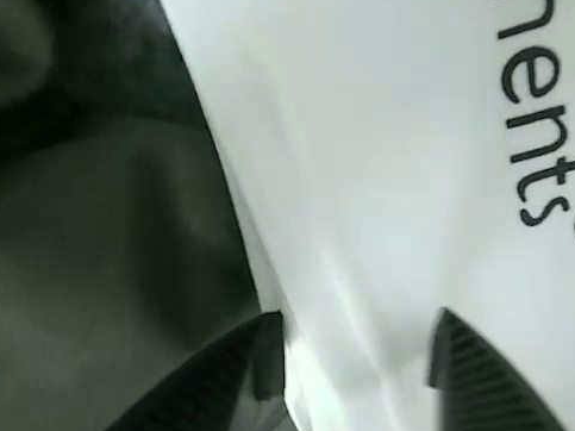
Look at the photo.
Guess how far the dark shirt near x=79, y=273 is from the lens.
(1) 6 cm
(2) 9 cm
(2)
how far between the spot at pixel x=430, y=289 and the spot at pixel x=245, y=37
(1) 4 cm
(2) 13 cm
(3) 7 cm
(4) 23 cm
(3)
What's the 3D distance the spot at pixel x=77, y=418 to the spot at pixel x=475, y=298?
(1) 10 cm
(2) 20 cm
(1)
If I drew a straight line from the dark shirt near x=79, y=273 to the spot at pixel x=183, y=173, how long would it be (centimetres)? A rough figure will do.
3 cm
